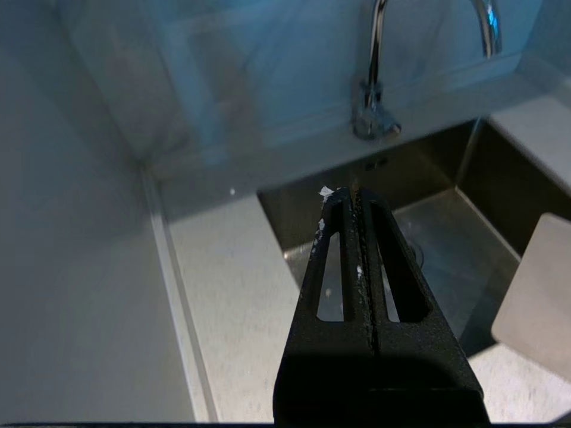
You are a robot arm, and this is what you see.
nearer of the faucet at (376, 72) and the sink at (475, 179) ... the faucet
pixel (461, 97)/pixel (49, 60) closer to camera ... pixel (49, 60)
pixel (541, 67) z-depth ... 31.6 in
